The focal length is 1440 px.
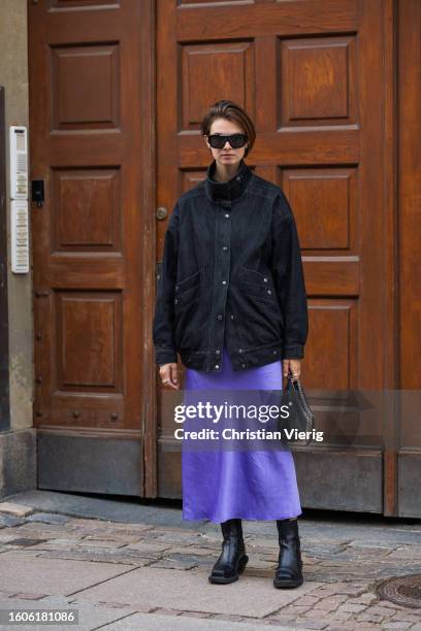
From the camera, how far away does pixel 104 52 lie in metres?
7.79

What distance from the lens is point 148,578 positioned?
6.13m

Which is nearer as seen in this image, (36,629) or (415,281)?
(36,629)

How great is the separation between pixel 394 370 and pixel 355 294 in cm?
43

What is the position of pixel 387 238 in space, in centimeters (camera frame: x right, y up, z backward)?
(88, 38, -716)

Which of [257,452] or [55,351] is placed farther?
[55,351]

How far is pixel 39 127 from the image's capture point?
796 cm

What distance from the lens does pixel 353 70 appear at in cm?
725

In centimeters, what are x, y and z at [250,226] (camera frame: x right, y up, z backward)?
(16, 37, -596)

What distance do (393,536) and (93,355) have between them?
1.94 metres

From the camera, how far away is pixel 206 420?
6.05m

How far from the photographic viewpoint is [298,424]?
19.3 feet

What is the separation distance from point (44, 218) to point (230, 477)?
2504 mm

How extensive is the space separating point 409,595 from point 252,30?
313 cm

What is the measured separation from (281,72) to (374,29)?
1.77 feet

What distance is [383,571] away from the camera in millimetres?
6289

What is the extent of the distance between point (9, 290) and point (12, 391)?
56 cm

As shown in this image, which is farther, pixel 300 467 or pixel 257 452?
pixel 300 467

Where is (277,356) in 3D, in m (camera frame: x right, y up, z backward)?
(0.28, -0.17, -5.97)

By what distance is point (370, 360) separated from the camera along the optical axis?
7238 millimetres

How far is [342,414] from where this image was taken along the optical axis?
288 inches
